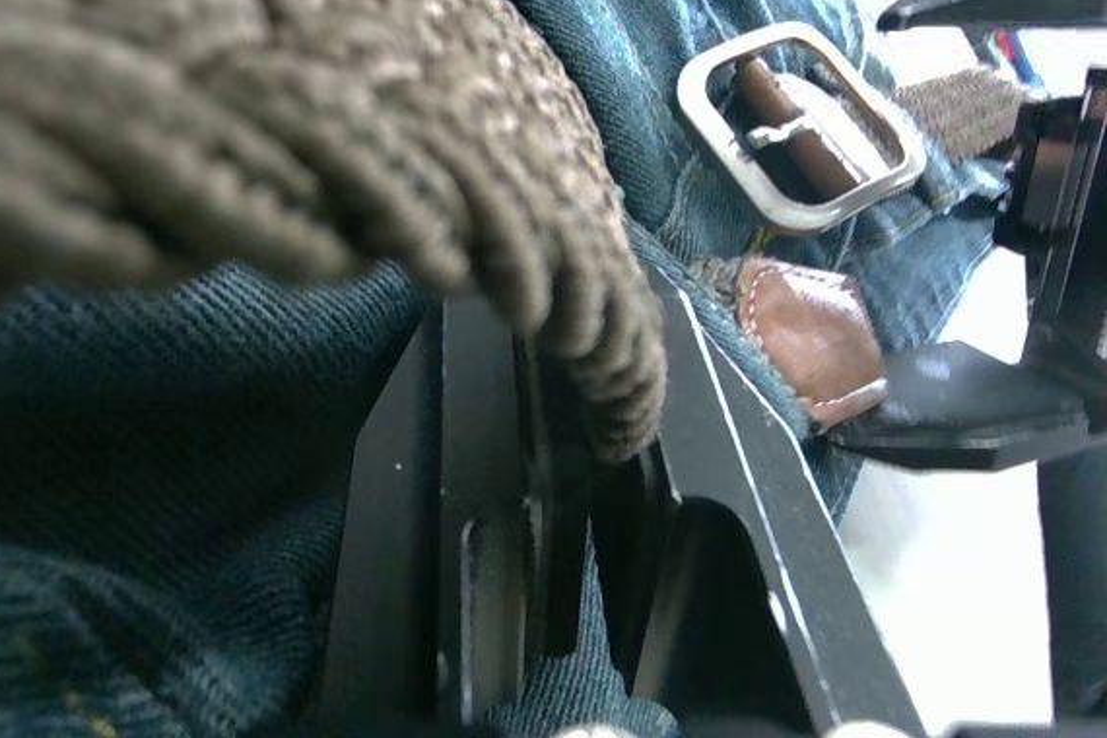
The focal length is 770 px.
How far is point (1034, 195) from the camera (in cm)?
16.2
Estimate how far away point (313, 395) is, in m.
0.082
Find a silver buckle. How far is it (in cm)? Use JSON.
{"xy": [793, 218], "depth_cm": 14.1}
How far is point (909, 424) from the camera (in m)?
0.148
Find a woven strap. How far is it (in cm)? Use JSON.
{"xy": [156, 63], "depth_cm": 4.3}
